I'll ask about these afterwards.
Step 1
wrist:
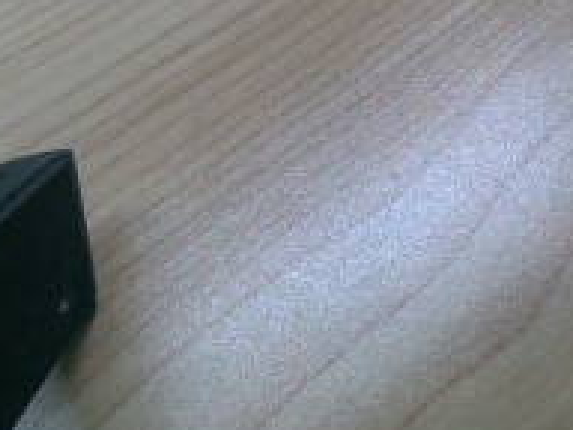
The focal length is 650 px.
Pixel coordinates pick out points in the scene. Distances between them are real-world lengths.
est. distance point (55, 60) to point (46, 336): 0.058 meters
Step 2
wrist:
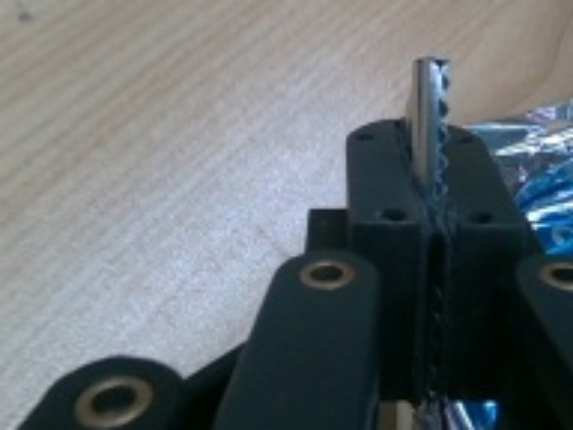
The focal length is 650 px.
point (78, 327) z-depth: 0.121 meters
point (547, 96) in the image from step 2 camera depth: 0.141 meters
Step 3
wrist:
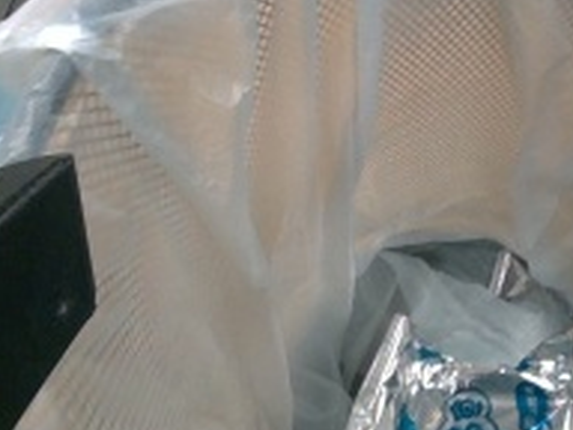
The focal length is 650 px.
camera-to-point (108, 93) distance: 0.139 meters
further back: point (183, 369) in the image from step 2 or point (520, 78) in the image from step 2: point (520, 78) in the image from step 2
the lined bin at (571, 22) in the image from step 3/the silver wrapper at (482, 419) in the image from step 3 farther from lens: the silver wrapper
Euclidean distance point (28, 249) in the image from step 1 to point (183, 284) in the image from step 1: 0.030 meters
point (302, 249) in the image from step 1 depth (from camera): 0.102 meters
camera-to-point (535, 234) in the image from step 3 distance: 0.317 meters
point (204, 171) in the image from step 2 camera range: 0.132 meters
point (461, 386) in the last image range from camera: 0.337 meters
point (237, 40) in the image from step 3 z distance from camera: 0.159 meters
